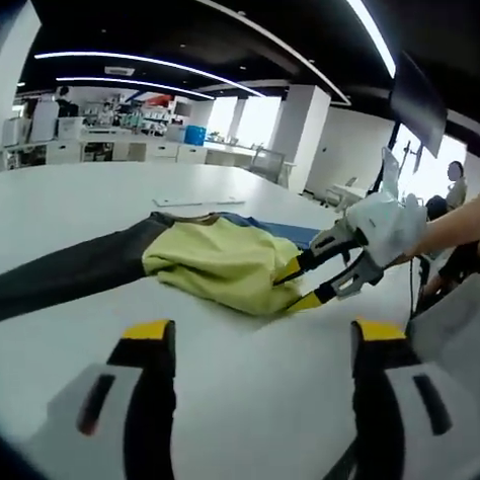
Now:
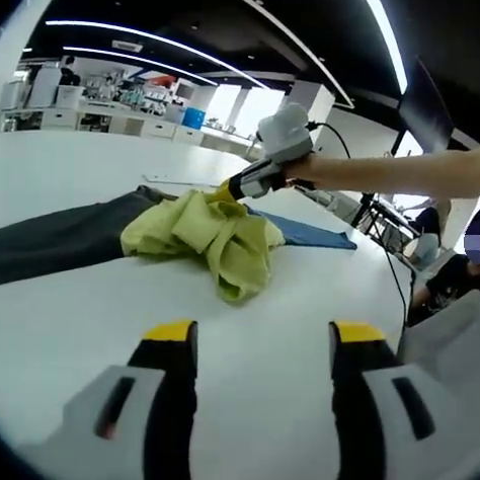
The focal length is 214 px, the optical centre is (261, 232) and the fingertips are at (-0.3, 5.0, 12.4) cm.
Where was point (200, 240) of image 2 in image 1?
[216, 257]
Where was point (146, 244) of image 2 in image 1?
[165, 265]
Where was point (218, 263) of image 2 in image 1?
[236, 279]
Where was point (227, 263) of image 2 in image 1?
[245, 278]
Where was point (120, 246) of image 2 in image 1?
[142, 268]
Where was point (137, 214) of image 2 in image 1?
[153, 238]
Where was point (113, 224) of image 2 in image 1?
[133, 249]
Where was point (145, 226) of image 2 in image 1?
[162, 248]
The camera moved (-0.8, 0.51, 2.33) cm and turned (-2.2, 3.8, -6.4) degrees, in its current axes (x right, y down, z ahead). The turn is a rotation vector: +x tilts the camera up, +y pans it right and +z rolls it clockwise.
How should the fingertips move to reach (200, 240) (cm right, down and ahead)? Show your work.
Match in image 1: (216, 257)
Lens distortion: small
Without the rotation = (216, 257) rotated by (2.2, -3.8, 6.4) degrees = (199, 243)
Parallax in y = 243 − 240 = 3 px, too small to triangulate
Depth ≈ 25.7 cm
Right of the camera ≈ -7.6 cm
Down from the camera ≈ 0.9 cm
Offset = (right, down, depth) − fingertips = (-7.6, 0.9, 25.7) − (-0.3, 5.0, 12.4) = (-7.3, -4.1, 13.3) cm
Between the fingers? no
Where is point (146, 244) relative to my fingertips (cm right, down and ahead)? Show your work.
Match in image 1: (165, 265)
Lens distortion: too large to triangulate
Depth ≈ 23.1 cm
Right of the camera ≈ -13.9 cm
Down from the camera ≈ 1.4 cm
Offset = (right, down, depth) − fingertips = (-13.9, 1.4, 23.1) − (-0.3, 5.0, 12.4) = (-13.6, -3.6, 10.7) cm
Between the fingers? no
